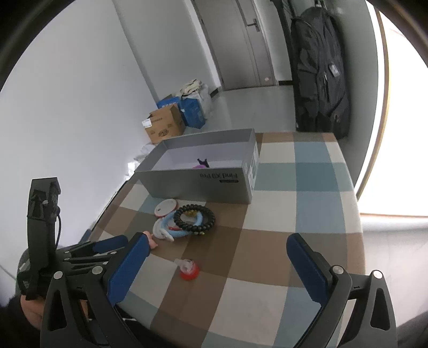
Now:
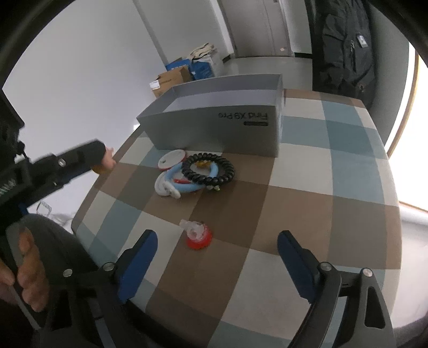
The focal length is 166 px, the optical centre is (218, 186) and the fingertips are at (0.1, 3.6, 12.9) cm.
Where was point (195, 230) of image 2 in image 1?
[186, 266]
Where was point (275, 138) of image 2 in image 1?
[246, 190]
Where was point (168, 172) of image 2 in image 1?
[163, 219]
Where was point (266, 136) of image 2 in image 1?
[238, 189]
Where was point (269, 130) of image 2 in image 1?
[240, 185]
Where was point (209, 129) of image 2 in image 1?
[194, 184]
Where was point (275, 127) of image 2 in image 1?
[245, 182]
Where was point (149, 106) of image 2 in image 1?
[144, 160]
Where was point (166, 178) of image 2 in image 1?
[162, 225]
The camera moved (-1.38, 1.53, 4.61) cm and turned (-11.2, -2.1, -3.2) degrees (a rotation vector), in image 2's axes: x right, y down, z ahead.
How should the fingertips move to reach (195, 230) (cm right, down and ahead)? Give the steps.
Same point in image 1: (186, 266)
Lens distortion: too large to triangulate
Depth: about 12.7 cm
Right of the camera = (x - centre x) * depth / focal length = (195 - 218) * 12.7 / 166 = -1.8 cm
Down from the camera = (y - centre y) * depth / focal length = (230 - 186) * 12.7 / 166 = 3.4 cm
Offset = (right, down, depth) - fingertips = (-1.8, 3.4, 12.7) - (0.1, 3.6, 12.9) = (-1.9, -0.2, -0.2) cm
Between the fingers? yes
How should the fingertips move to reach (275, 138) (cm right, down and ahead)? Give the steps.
Same point in image 1: (246, 190)
Lens distortion: too large to triangulate
Depth: about 15.0 cm
Right of the camera: about 5.5 cm
Down from the camera: about -4.7 cm
Offset = (right, down, depth) - fingertips = (5.5, -4.7, 15.0) - (0.1, 3.6, 12.9) = (5.4, -8.3, 2.1) cm
Between the fingers? no
